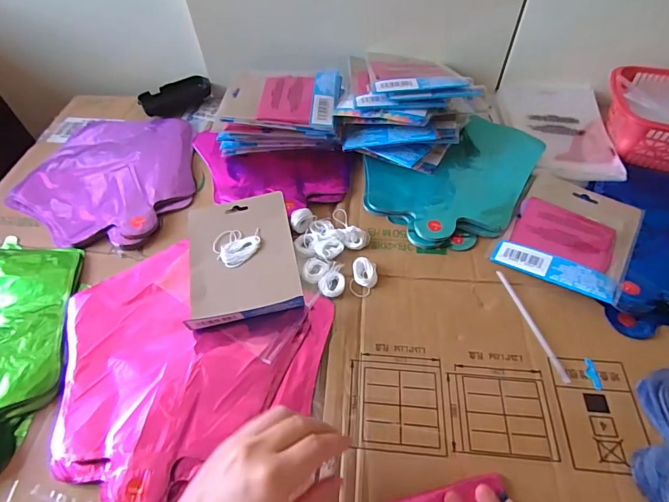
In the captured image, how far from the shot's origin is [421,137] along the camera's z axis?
0.51 m

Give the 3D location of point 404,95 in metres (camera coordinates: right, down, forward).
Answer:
(0.086, -0.191, 0.488)

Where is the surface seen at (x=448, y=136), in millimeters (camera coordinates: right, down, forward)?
(145, -146, 510)

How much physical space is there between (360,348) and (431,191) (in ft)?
0.70

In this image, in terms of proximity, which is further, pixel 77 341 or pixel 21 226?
pixel 21 226

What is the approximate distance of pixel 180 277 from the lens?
43.9 centimetres

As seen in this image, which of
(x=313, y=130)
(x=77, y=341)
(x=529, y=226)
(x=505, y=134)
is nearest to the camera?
(x=77, y=341)

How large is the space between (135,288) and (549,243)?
44.5 cm

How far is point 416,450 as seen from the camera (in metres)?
0.35

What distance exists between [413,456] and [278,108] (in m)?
0.41

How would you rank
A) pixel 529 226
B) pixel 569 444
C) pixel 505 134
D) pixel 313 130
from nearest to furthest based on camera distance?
pixel 569 444, pixel 529 226, pixel 313 130, pixel 505 134

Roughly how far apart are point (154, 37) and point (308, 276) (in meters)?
0.94

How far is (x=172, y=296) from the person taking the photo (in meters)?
0.42

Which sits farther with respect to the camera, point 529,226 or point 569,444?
point 529,226

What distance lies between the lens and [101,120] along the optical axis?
63.4 centimetres

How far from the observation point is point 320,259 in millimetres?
445

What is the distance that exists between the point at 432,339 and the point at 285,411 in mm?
171

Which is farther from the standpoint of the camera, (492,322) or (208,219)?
(208,219)

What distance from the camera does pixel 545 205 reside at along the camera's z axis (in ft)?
1.56

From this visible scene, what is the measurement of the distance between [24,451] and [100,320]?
0.12 metres

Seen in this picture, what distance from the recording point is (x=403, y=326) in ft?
1.35

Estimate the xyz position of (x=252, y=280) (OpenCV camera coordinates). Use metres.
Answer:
(-0.087, 0.030, 0.431)

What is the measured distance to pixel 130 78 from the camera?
1.03 meters
